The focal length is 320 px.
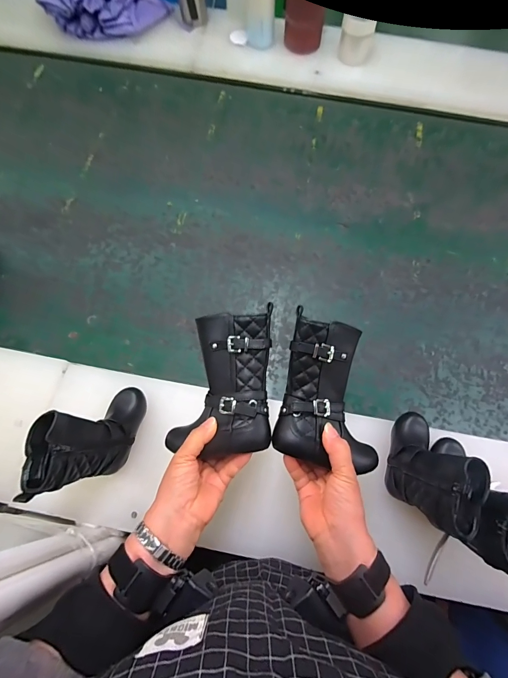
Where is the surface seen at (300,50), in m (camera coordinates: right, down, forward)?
(0.132, -0.801, 0.922)

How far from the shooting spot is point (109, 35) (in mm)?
923

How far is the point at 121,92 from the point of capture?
3.081 feet

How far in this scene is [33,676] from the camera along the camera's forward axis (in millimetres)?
259

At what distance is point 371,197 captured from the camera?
2.578ft

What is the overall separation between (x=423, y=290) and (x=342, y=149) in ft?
1.42

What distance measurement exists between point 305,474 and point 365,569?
0.12m

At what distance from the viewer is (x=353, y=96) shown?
931mm

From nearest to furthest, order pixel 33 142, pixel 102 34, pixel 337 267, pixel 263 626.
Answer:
pixel 263 626 → pixel 337 267 → pixel 33 142 → pixel 102 34

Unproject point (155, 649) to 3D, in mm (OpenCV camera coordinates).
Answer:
(-66, 213, 219)

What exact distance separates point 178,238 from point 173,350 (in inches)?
10.69

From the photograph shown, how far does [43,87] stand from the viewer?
923 millimetres

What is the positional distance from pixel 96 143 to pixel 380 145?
72.5 centimetres

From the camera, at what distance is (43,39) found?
0.98m

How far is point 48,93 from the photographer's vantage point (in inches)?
36.04

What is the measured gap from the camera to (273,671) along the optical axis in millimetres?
199

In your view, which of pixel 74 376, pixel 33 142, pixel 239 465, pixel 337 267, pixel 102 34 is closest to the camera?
pixel 239 465

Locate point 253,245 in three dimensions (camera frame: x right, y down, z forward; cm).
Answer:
(0.1, -20.7, 73.6)

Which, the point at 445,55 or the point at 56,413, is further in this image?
the point at 445,55

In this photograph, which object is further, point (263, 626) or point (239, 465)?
point (239, 465)

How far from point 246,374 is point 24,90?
41.80 inches

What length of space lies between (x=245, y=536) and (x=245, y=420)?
0.766 feet
